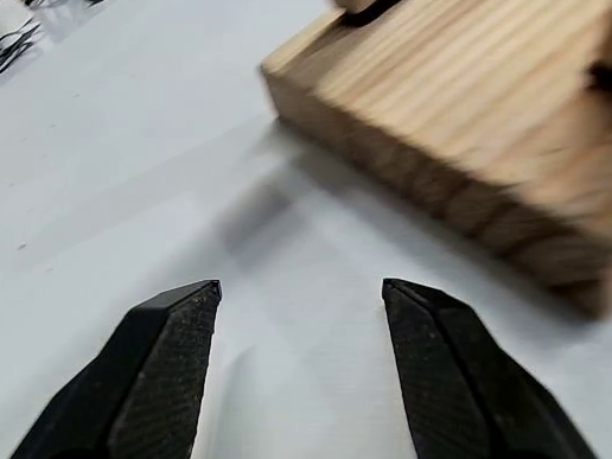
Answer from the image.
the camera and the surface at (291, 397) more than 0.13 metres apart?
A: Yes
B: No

B

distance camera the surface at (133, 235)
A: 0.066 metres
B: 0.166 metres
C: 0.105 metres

B

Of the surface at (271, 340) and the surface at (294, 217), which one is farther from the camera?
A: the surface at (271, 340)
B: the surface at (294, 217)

B

